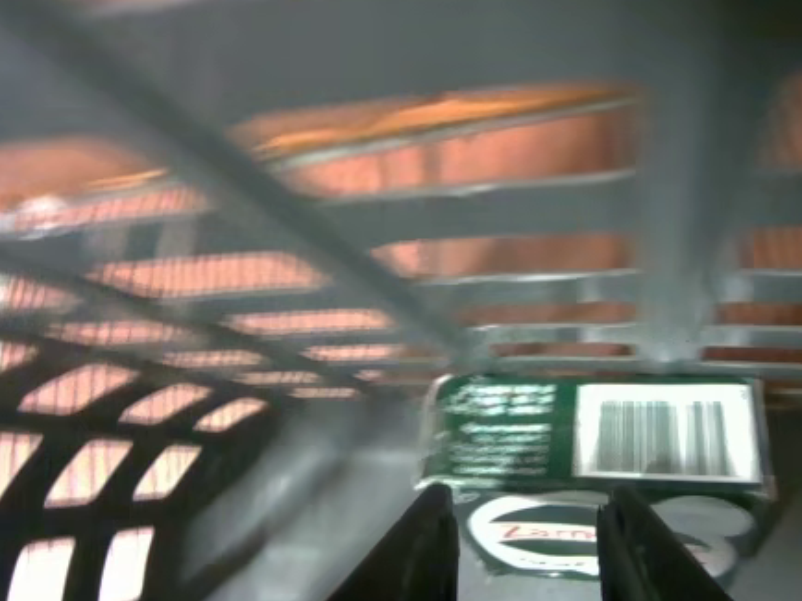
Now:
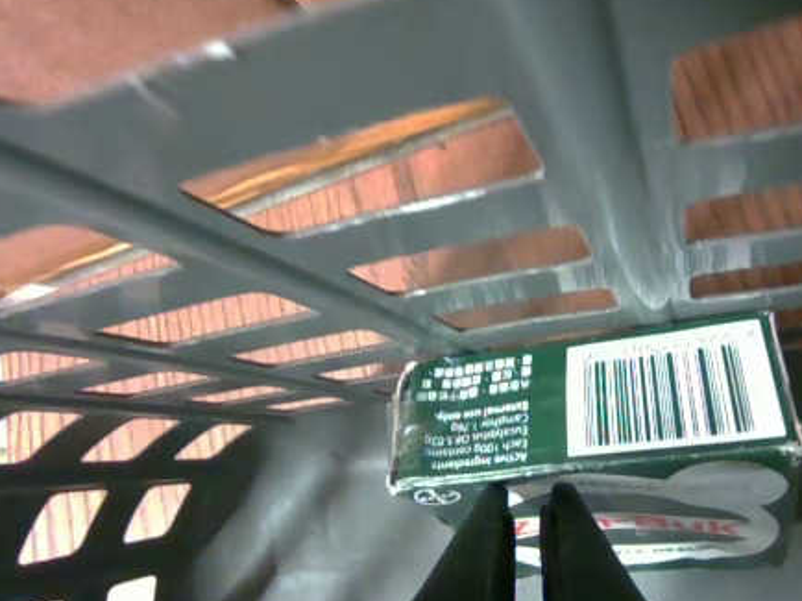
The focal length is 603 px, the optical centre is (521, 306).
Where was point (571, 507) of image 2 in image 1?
on the gripper
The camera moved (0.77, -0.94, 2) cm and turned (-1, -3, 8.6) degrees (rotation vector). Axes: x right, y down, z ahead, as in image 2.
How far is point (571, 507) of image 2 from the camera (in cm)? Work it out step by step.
Same point in image 1: it moves with the camera, so can't triangulate
Estimated depth ≈ 8.5 cm
